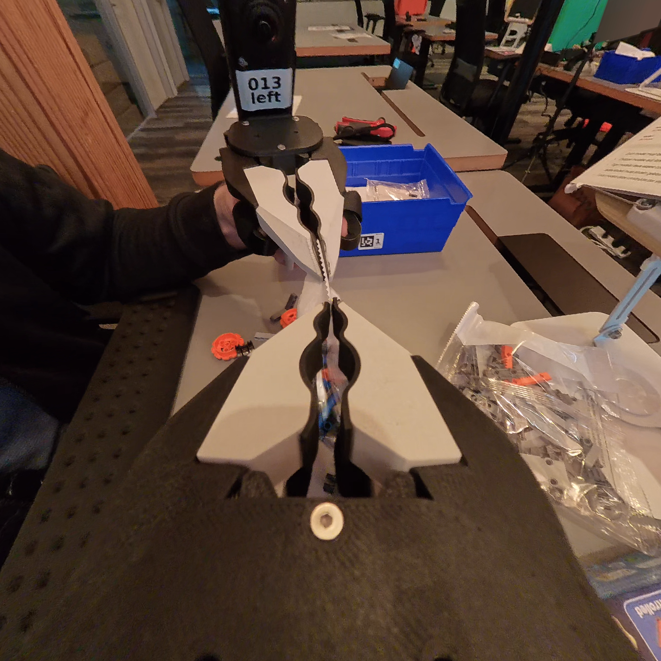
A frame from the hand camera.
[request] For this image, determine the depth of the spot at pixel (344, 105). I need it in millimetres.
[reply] 961
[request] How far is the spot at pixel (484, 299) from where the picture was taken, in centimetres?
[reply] 41.4
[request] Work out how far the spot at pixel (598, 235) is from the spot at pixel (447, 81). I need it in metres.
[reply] 1.674
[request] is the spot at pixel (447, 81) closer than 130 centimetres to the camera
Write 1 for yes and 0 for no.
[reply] 0
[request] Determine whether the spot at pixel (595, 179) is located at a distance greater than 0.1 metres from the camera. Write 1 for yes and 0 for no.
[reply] 1
